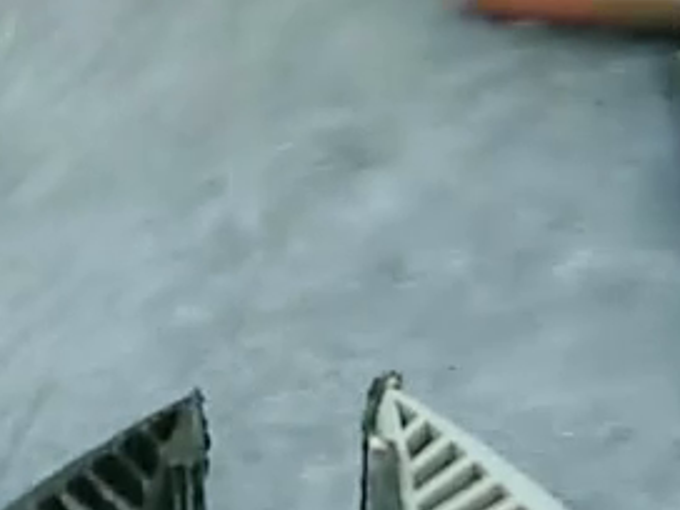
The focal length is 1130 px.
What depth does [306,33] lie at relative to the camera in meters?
0.23

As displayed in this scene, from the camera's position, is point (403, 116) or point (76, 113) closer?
point (403, 116)

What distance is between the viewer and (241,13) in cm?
23.2

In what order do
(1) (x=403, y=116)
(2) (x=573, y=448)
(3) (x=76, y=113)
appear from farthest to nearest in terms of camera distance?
(3) (x=76, y=113)
(1) (x=403, y=116)
(2) (x=573, y=448)

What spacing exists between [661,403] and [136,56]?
5.00 inches

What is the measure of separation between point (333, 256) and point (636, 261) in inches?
2.17

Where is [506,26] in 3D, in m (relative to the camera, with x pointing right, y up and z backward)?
(0.031, 0.042, -0.211)

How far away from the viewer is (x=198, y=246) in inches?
8.91

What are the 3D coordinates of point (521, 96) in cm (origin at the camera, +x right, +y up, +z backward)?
(3.3, 2.9, -20.8)

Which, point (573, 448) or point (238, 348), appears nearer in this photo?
point (573, 448)

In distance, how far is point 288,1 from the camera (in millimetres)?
228

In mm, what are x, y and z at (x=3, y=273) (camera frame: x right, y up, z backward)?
(-73, -4, -242)

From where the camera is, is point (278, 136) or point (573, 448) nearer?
point (573, 448)

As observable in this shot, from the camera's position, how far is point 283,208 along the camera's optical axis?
0.22m

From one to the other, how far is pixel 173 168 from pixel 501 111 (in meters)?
0.07

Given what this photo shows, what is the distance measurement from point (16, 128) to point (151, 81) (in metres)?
0.04

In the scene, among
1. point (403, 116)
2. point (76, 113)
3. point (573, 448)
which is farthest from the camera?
point (76, 113)

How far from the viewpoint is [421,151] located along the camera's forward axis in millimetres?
213

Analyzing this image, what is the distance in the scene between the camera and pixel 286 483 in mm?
212

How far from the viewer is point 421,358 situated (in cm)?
20.7

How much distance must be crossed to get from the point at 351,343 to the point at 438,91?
0.05 metres

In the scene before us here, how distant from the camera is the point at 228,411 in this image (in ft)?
0.72

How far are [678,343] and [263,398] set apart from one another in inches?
2.99
